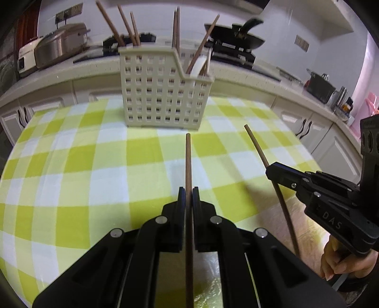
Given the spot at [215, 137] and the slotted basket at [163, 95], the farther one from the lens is the spot at [215, 137].
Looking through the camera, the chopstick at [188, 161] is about 15.6 cm away.
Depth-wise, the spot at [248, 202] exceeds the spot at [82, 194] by 3.7 cm.
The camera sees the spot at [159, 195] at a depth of 18.0 cm.
